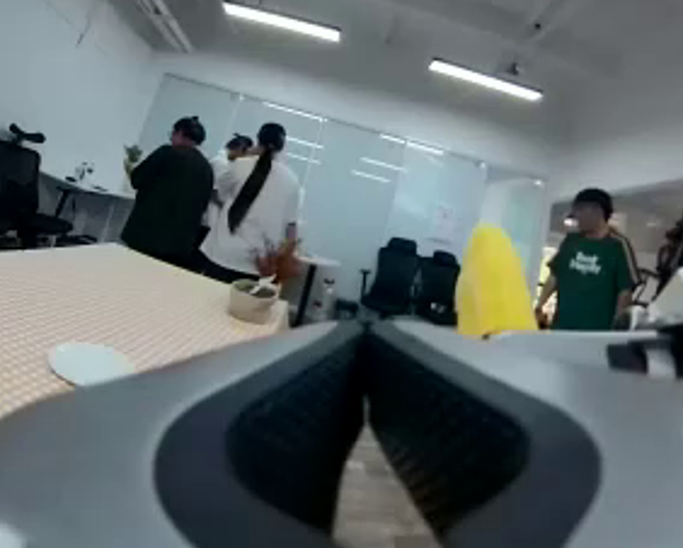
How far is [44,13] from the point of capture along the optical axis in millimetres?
1997

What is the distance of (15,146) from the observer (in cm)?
236.2

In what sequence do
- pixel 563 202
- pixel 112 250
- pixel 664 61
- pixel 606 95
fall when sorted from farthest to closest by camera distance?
pixel 563 202
pixel 606 95
pixel 664 61
pixel 112 250

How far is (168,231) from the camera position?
213.2 cm

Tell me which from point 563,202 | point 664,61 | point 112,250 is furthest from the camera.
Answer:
point 563,202

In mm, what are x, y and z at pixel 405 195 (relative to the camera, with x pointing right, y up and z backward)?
(770, 912, -4280)

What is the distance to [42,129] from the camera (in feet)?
8.595

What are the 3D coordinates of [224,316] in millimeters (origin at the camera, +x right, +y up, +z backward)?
(-368, -145, -1186)

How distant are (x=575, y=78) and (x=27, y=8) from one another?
5.995 meters

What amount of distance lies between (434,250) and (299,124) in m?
2.229

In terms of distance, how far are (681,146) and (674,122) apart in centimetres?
28.8

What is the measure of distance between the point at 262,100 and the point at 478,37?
107.28 inches

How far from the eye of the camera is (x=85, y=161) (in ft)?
10.953

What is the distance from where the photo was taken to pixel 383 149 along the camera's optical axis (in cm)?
418.6

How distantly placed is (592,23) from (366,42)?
2.747m

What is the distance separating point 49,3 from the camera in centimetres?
199.0

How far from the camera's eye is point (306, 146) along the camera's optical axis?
13.389 feet

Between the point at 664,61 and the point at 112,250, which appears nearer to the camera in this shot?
the point at 112,250

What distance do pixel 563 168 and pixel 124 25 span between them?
5.748 m

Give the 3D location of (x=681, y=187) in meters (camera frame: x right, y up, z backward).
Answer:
(3.263, 0.544, -2.712)

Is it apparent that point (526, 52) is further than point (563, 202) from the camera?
No

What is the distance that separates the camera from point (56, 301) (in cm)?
79.4

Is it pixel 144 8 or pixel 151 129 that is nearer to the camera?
pixel 144 8
